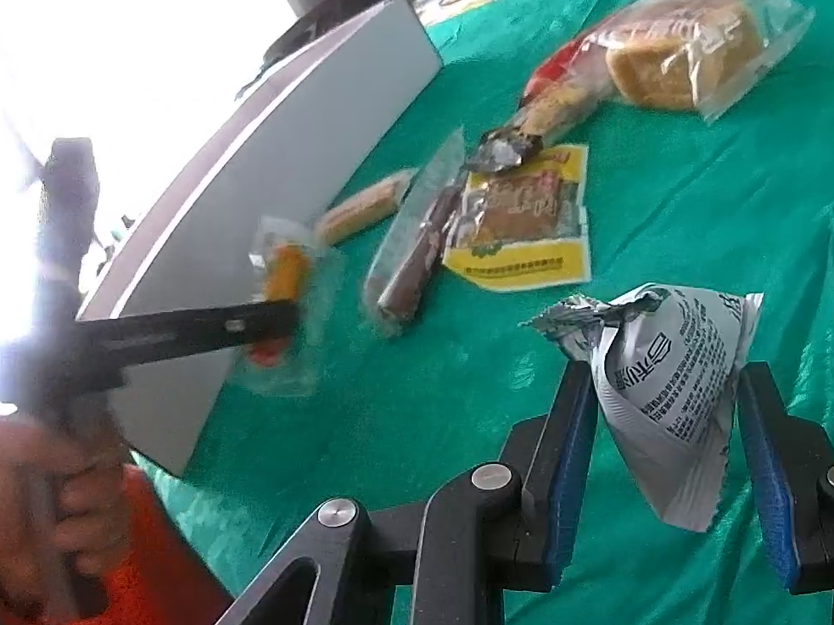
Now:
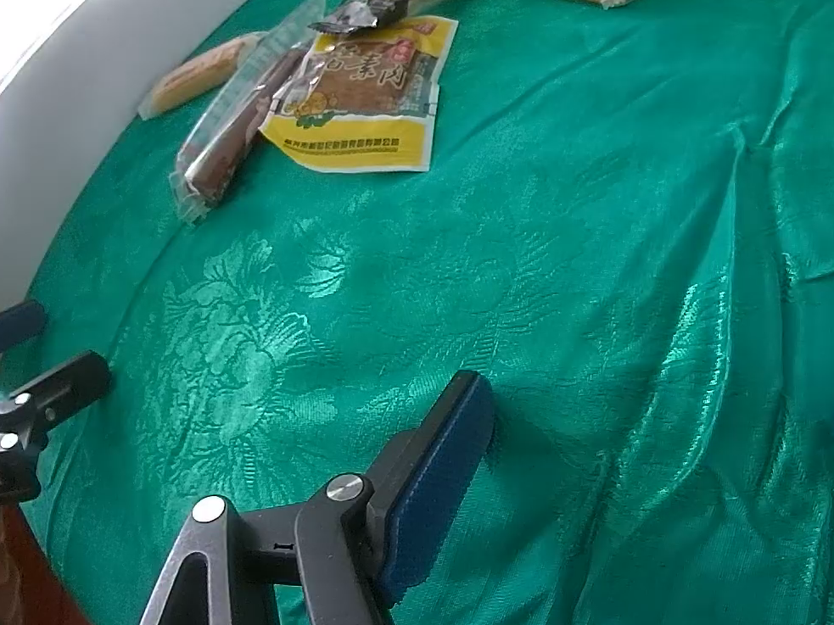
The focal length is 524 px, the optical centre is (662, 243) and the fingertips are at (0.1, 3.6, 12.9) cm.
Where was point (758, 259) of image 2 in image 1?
out of view
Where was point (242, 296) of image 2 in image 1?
[448, 395]
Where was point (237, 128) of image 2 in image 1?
[416, 260]
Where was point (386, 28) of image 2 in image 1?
[529, 162]
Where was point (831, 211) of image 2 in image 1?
out of view
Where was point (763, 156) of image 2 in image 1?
out of view
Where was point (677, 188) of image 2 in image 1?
[788, 270]
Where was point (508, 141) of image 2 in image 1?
[651, 250]
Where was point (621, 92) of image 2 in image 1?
[735, 195]
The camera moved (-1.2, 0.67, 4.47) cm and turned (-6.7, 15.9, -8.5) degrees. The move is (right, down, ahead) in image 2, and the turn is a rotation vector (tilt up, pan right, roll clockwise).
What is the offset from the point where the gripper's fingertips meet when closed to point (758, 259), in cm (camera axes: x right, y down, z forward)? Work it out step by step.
Same point in image 1: out of view, so can't triangulate
Depth by eye ~ 14.3 cm
Right of the camera = (x - centre x) * depth / focal length = (758 - 662) * 14.3 / 524 = 2.6 cm
Down from the camera = (y - centre y) * depth / focal length = (259 - 243) * 14.3 / 524 = 0.4 cm
From the fingertips = (right, down, depth) - fingertips = (2.6, 0.4, 14.3) - (0.1, 3.6, 12.9) = (2.5, -3.2, 1.4) cm
If I closed now, would that point be between the fingertips? no
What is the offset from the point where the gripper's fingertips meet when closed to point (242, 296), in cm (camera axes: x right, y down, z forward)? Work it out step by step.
Same point in image 1: (448, 395)
Lens distortion: too large to triangulate
Depth by eye ~ 13.5 cm
Right of the camera ~ -14.2 cm
Down from the camera ~ 1.8 cm
From the fingertips = (right, down, depth) - fingertips = (-14.2, 1.8, 13.5) - (0.1, 3.6, 12.9) = (-14.3, -1.8, 0.6) cm
If I closed now, would that point be between the fingertips? no
